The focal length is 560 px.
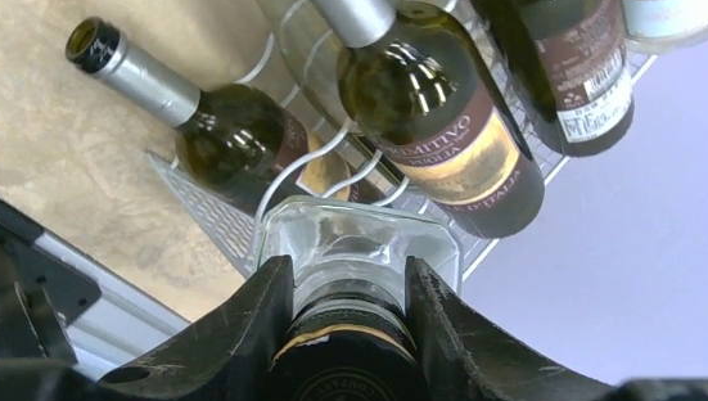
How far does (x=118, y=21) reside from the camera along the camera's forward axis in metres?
0.322

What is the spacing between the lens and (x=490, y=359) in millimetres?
80

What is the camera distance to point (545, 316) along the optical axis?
0.500 metres

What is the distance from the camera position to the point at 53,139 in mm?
336

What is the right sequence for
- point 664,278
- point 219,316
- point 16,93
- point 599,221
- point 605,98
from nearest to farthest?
1. point 219,316
2. point 16,93
3. point 605,98
4. point 664,278
5. point 599,221

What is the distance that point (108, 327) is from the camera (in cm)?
43.9

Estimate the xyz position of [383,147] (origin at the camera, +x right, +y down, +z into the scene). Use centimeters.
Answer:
(1.6, -2.8, 29.7)

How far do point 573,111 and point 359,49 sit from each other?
0.177 m

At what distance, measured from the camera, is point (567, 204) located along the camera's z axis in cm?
54.8

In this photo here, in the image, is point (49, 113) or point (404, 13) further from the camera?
point (49, 113)

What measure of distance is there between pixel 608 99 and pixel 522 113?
5.4cm

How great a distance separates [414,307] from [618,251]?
17.90 inches

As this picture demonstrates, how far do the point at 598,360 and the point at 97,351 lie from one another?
413 mm

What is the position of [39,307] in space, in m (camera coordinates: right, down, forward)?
(-0.149, 0.051, 0.262)

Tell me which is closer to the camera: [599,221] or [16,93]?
[16,93]

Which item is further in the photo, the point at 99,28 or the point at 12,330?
the point at 99,28

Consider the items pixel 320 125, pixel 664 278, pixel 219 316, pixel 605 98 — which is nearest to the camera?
pixel 219 316

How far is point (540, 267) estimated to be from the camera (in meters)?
0.525

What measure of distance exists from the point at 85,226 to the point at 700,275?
496 mm

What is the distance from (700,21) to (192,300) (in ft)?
1.428

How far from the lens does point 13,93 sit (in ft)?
1.007

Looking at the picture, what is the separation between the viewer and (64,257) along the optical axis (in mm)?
382

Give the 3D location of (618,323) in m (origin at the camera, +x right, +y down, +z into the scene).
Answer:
(0.228, 0.106, 0.478)
